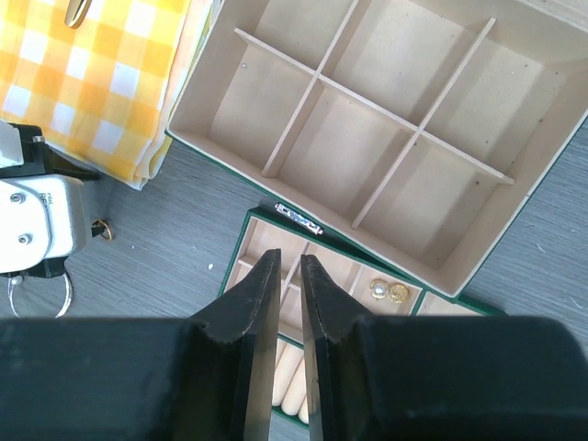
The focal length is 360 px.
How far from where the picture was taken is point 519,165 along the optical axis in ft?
0.786

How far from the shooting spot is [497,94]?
251mm

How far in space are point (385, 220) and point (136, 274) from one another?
0.236 m

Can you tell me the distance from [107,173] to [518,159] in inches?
13.21

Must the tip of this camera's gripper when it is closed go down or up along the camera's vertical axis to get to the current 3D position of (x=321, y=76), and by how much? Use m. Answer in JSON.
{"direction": "up", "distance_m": 0.117}

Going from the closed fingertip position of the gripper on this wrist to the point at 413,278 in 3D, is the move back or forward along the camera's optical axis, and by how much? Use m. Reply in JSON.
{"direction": "forward", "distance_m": 0.082}

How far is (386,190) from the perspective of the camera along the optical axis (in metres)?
0.278

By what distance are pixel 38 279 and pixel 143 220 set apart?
144 mm

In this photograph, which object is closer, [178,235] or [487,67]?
[487,67]

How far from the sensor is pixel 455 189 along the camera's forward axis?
0.875 feet

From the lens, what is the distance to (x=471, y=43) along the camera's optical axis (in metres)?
0.250

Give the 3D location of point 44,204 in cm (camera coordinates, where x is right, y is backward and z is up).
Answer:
(-12.3, -17.5, 0.8)

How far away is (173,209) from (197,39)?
0.476 feet

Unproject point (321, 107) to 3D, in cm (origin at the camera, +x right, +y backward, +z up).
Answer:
(2.0, -28.0, 8.7)

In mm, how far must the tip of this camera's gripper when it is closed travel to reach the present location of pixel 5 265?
138

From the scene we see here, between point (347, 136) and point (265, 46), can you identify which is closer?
point (265, 46)

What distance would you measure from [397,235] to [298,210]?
0.089 metres

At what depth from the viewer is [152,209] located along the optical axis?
1.079ft

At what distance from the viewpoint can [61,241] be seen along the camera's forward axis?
0.591ft

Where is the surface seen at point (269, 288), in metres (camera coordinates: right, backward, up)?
(-0.007, -0.103, -0.020)

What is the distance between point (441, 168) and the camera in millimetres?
267

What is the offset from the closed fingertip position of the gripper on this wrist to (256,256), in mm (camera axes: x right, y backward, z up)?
(-30, -161, -14)

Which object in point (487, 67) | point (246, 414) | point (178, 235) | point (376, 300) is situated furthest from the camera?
point (178, 235)

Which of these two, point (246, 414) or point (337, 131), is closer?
point (246, 414)

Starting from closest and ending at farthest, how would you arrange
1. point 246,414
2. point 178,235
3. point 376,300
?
point 246,414 < point 376,300 < point 178,235

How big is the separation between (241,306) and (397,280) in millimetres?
221

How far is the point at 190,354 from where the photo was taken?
0.130ft
